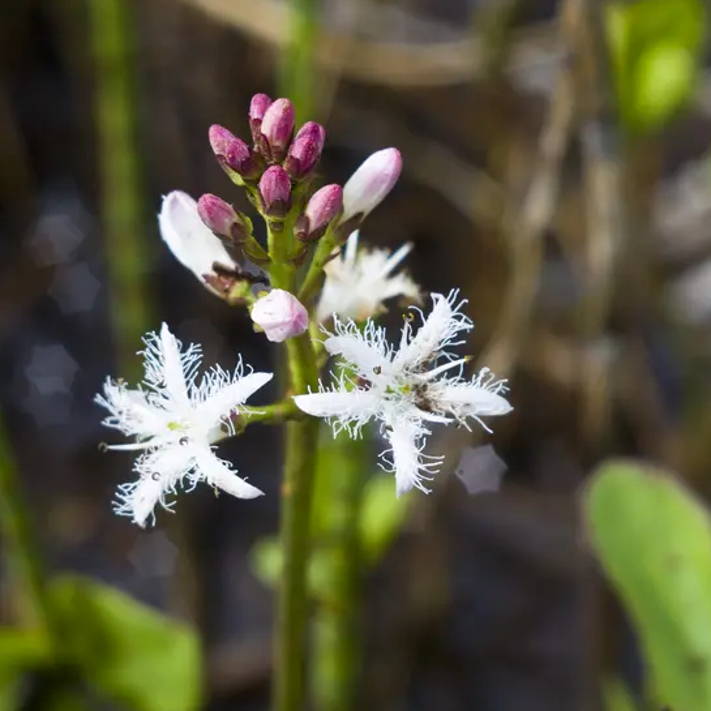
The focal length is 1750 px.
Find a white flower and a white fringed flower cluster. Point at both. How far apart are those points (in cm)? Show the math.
White flower: at (407, 388), depth ≈ 18.2 cm
White fringed flower cluster: at (339, 303), depth ≈ 19.0 cm
Gap across the image ≈ 1.2 cm
Depth gap = 19.0 - 18.2 = 0.8 cm
Straight-line distance = √(gap across the image² + depth gap²) = √(1.2² + 0.8²) = 1.4 cm
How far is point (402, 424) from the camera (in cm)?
17.9
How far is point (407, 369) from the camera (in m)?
0.182
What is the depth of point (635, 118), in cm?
26.1
